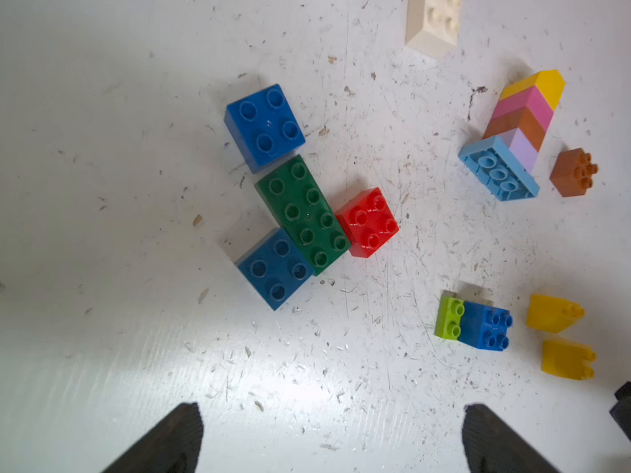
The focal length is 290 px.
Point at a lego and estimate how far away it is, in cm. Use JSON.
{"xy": [289, 190], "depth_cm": 16.8}
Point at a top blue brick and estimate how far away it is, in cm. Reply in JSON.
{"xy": [260, 120], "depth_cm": 15.1}
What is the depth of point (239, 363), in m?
0.17
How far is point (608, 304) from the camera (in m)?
0.35
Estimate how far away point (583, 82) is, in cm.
30.3
